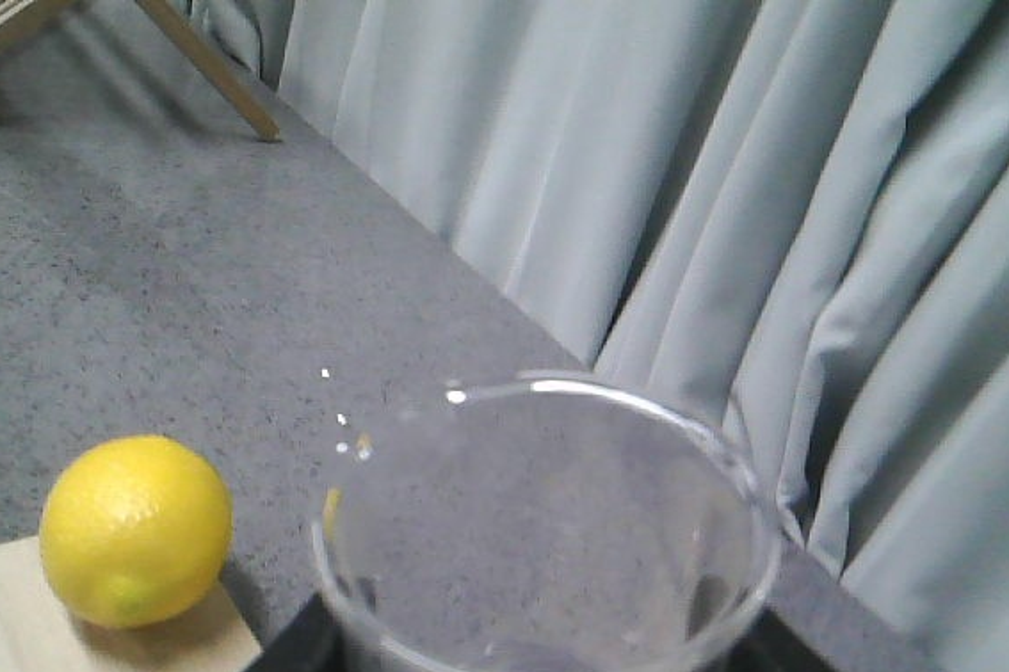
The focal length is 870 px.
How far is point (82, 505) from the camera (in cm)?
29.7
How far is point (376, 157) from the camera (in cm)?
77.2
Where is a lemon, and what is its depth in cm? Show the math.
Pixel: (137, 514)
Endpoints: (135, 436), (135, 626)
Span in pixels = 626 − 436 = 190 px
Actual span ≈ 6.9 cm
Distance from the camera = focal length × actual span ÷ span in pixels = 870 × 6.9 ÷ 190 = 31.6 cm
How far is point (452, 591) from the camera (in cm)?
12.5
